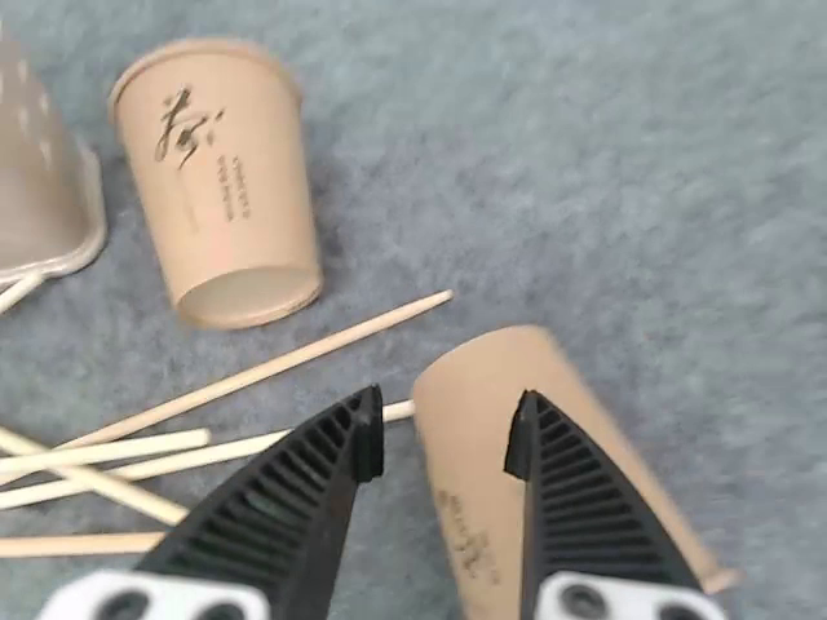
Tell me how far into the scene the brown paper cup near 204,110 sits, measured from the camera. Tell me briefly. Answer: From the lens, the brown paper cup near 204,110 is about 19.9 centimeters away.
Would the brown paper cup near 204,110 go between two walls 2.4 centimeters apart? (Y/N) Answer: N
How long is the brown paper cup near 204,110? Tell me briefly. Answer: At its longest, the brown paper cup near 204,110 measures roughly 10.2 centimeters.
